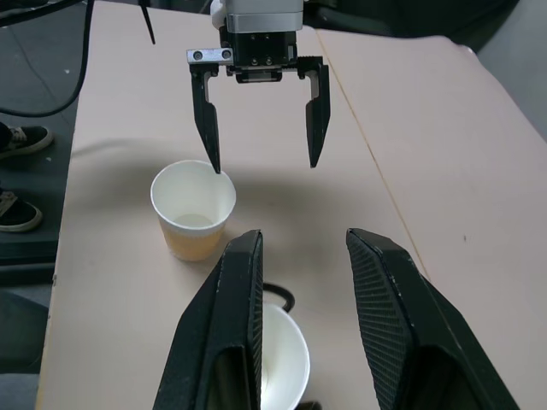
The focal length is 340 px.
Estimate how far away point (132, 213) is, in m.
0.366
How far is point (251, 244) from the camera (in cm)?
8.6
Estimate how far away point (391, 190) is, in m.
0.471
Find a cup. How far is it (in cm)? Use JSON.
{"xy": [192, 196], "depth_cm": 33.9}
